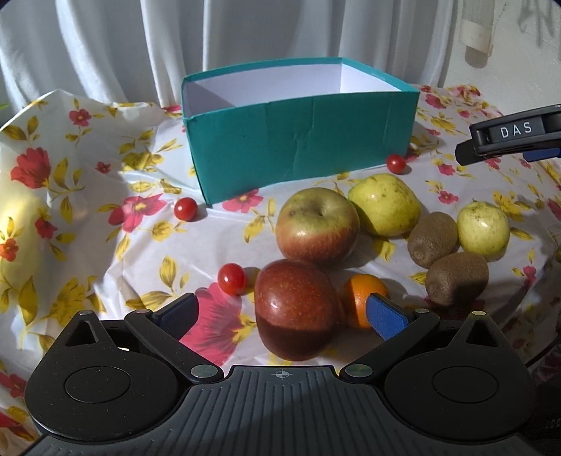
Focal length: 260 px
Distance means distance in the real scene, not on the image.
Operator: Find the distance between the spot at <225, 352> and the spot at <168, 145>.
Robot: 0.361 m
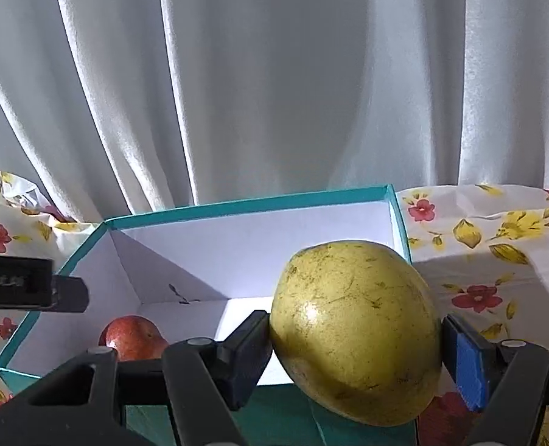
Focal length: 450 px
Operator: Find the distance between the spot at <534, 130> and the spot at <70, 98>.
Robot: 0.618 m
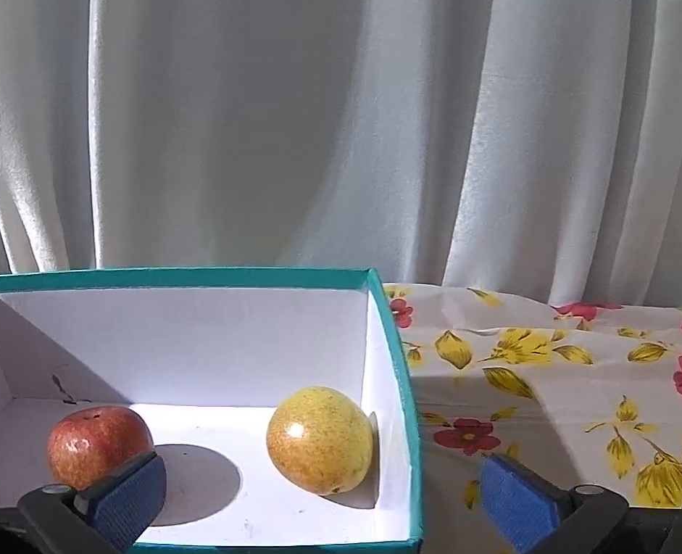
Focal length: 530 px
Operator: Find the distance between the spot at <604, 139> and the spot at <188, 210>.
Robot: 0.393 m
